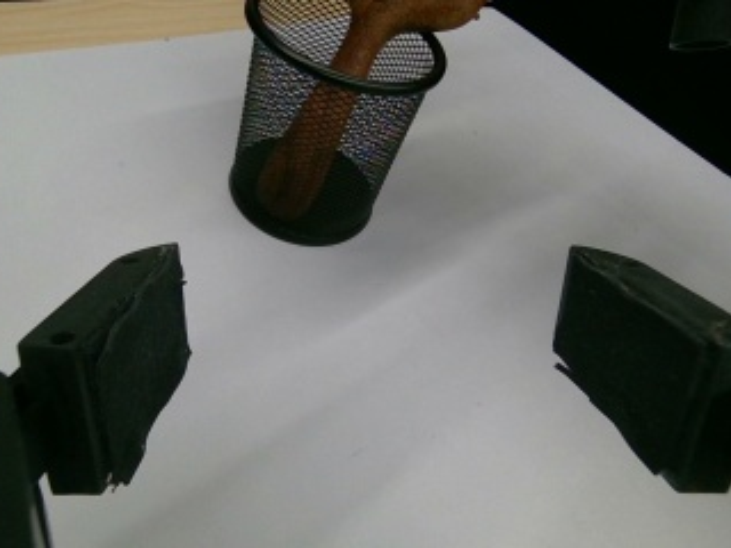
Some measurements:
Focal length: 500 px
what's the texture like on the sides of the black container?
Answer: it's an open mesh with lots of tiny holes you can see through.
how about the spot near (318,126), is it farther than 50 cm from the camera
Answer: no
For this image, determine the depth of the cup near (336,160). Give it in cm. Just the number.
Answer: 22.3
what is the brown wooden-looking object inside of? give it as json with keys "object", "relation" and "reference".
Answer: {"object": "brown wooden-looking object", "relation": "in", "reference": "black mesh cup"}
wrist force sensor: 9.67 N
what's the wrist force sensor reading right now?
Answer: the wrist force sensor reads 9.67 N.
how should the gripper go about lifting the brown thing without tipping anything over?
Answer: grip it near the top and pull it up slowly along its tilt so it doesn't drag its holder over.
